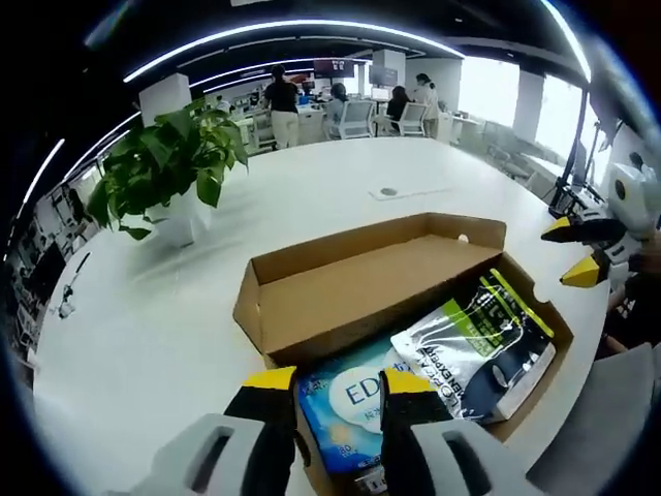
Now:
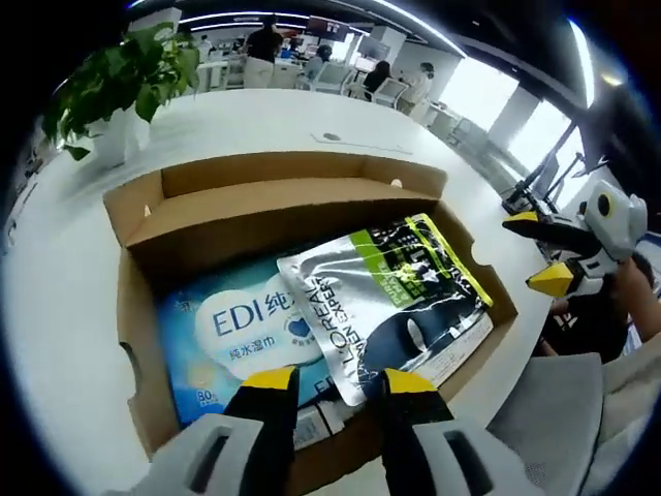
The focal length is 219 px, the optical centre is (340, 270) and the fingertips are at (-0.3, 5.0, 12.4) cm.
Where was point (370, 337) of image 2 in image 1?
[468, 385]
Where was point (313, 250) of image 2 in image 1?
[416, 325]
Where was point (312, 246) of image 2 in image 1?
[414, 321]
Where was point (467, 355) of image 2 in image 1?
[536, 382]
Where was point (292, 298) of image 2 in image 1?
[408, 366]
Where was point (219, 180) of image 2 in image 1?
[305, 264]
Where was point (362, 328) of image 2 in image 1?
[461, 379]
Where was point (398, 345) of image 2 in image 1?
[487, 386]
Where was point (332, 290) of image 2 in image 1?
[436, 355]
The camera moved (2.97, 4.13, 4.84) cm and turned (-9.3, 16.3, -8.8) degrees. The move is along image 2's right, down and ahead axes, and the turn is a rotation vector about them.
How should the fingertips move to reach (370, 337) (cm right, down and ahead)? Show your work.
Same point in image 1: (468, 385)
Lens distortion: too large to triangulate
Depth ≈ 13.7 cm
Right of the camera ≈ 1.9 cm
Down from the camera ≈ 4.4 cm
Offset = (right, down, depth) − fingertips = (1.9, 4.4, 13.7) − (-0.3, 5.0, 12.4) = (2.2, -0.6, 1.3) cm
Is that point where the fingertips would close? maybe
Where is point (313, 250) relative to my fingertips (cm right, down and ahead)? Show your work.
Same point in image 1: (416, 325)
Lens distortion: too large to triangulate
Depth ≈ 17.2 cm
Right of the camera = (x − centre x) × depth / focal length = (313 − 340) × 17.2 / 219 = -2.1 cm
Down from the camera = (y − centre y) × depth / focal length = (250 − 270) × 17.2 / 219 = -1.6 cm
Offset = (right, down, depth) − fingertips = (-2.1, -1.6, 17.2) − (-0.3, 5.0, 12.4) = (-1.8, -6.6, 4.8) cm
Is that point where the fingertips would close? no
